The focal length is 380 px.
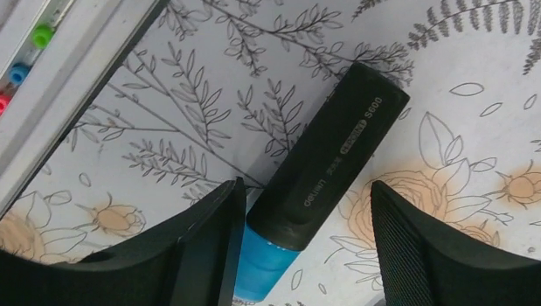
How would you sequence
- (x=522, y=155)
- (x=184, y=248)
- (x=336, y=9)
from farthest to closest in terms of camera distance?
1. (x=522, y=155)
2. (x=336, y=9)
3. (x=184, y=248)

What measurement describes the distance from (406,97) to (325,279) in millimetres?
95

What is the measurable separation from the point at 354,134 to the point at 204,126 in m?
0.056

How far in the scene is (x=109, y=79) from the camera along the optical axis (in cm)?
13.9

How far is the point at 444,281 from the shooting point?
0.209 ft

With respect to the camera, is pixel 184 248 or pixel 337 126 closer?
pixel 184 248

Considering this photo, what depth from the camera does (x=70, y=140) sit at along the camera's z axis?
0.149 m

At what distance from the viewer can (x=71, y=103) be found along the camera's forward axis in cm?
16.0

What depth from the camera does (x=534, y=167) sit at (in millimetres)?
144

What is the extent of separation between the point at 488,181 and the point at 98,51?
0.161m

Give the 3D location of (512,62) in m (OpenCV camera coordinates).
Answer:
(0.087, -0.033, 0.125)

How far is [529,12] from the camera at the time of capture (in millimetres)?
117

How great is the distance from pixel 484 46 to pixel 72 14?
0.164 meters

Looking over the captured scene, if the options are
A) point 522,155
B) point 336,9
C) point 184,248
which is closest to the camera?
point 184,248

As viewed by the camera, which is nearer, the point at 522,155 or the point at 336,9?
the point at 336,9

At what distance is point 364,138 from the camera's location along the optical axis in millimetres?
127

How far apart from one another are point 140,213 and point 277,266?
0.199 feet

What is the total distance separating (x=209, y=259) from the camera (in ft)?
0.330

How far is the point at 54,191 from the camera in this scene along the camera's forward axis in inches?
6.27

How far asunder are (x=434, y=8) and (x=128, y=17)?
10.4 centimetres

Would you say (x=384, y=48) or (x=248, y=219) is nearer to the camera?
(x=384, y=48)

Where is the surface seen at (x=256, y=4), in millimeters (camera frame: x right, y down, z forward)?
(-4, -49, 122)

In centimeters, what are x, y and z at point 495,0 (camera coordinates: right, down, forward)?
(7.5, -5.1, 11.6)
